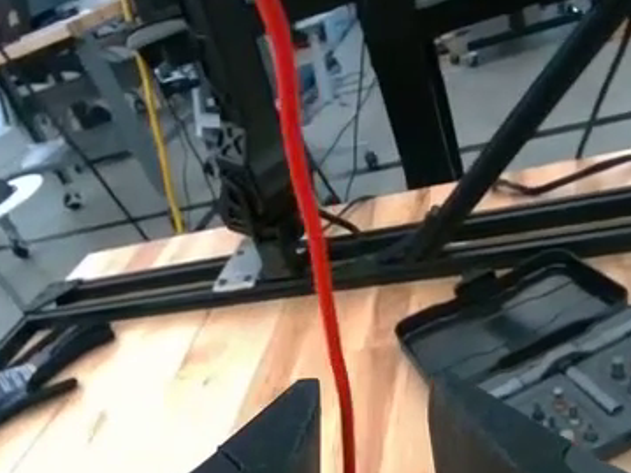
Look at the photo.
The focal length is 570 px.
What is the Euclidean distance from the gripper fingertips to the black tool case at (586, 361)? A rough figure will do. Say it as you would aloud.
three hundred ten millimetres
